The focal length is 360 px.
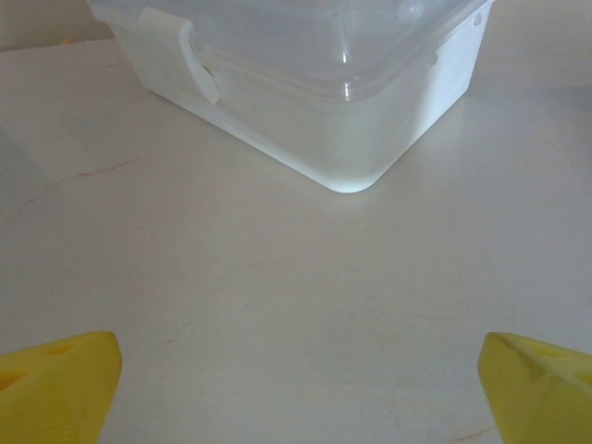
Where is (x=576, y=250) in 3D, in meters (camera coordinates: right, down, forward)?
(0.133, 0.013, 0.169)

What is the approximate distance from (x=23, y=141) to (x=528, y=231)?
15.06 inches

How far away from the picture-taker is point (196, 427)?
147 millimetres

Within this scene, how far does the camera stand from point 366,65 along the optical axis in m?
0.151

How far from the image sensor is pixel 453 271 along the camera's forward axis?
0.562ft

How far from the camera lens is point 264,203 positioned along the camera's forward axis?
0.219 metres

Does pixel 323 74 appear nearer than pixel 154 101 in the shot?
Yes

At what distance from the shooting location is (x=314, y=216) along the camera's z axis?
20.4cm

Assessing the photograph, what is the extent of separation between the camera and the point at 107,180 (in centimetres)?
25.8

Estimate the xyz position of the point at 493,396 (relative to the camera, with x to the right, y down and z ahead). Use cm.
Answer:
(5.0, 4.3, 8.9)

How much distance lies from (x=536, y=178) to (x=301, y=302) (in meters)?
0.147

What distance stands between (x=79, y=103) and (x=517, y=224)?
1.214 ft

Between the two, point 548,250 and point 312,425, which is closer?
point 312,425

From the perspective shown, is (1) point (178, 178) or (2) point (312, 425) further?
(1) point (178, 178)

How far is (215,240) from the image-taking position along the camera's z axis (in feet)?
0.675

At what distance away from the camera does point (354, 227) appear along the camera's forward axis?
195mm

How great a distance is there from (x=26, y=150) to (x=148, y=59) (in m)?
0.136
